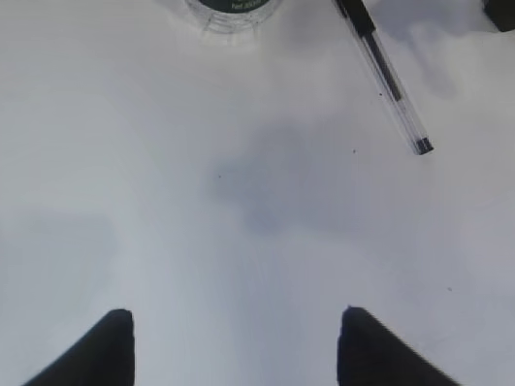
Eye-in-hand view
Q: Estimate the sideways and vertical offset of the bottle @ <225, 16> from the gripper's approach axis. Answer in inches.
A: 0.2 inches to the left and 3.2 inches up.
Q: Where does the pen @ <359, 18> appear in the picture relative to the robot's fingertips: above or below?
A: Above.
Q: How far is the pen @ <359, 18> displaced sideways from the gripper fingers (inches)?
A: 3.1 inches to the right.
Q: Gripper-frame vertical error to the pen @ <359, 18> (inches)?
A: 3.2 inches up.
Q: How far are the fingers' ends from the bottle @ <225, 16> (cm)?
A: 21.0 centimetres.
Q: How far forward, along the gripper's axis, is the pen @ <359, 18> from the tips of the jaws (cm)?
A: 22.2 centimetres.
